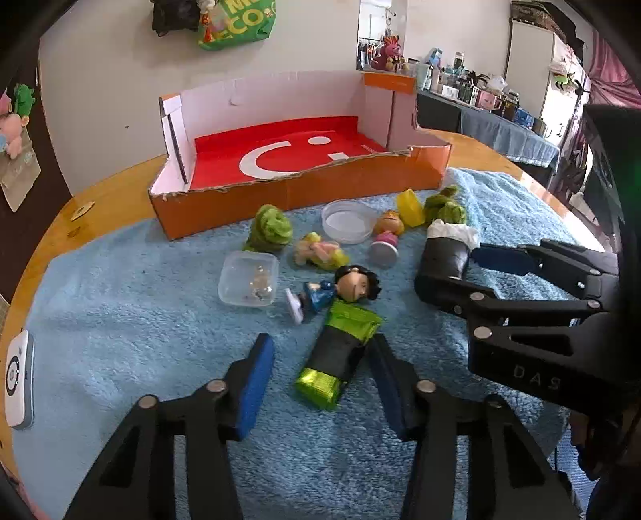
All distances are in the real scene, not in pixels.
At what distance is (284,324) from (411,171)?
0.589 feet

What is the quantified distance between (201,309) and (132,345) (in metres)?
0.06

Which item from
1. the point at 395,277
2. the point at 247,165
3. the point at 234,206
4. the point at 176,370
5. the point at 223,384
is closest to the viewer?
the point at 223,384

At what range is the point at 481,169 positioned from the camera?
32.5 centimetres

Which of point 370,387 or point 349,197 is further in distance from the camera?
point 349,197

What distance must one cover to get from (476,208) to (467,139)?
1.314ft

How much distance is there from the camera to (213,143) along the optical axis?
0.31 m

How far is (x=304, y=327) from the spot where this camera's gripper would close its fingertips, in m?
0.01

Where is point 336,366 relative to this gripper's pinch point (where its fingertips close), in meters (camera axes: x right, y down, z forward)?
(0.007, 0.008, -0.019)

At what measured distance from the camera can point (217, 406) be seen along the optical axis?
0.224 feet

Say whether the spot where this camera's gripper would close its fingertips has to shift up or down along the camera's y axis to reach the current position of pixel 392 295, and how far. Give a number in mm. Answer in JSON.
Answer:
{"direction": "up", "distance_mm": 23}

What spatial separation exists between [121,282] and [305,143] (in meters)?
0.30

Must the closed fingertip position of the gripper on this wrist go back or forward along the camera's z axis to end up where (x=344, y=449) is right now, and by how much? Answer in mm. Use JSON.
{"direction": "back", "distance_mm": 34}

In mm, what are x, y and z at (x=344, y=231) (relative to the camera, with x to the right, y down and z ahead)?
(18, -37, 191)

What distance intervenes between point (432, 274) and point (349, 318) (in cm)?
5.8

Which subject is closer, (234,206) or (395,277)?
(395,277)

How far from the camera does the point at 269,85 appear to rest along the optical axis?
0.27 meters

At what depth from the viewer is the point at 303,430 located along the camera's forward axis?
0.336ft

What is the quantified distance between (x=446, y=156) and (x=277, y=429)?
26.3 centimetres

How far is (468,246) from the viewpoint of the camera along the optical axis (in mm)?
155

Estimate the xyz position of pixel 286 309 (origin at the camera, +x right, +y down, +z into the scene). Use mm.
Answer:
(-21, 19, 147)

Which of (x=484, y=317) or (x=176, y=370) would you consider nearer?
(x=484, y=317)

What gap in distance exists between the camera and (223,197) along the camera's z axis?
0.579 ft

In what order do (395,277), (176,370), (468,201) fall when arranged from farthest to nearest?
(468,201)
(395,277)
(176,370)

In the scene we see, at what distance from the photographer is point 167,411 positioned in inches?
2.58

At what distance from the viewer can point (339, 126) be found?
34.6 centimetres

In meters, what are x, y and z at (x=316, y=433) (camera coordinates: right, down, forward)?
(-0.002, 0.075, 0.101)
